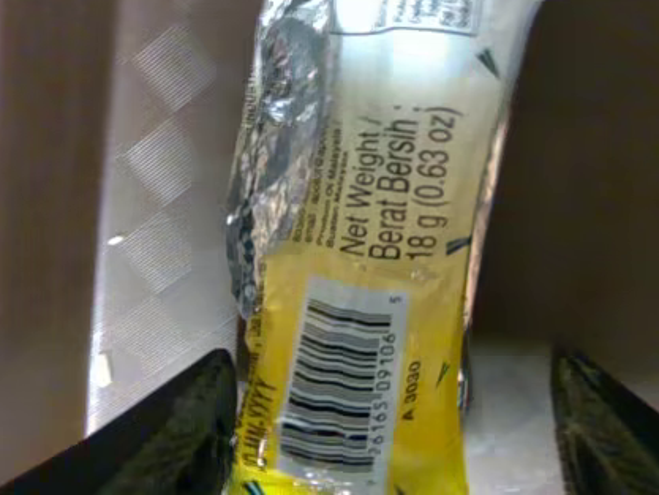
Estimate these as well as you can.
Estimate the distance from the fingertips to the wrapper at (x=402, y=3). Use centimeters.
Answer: Around 6.8 cm
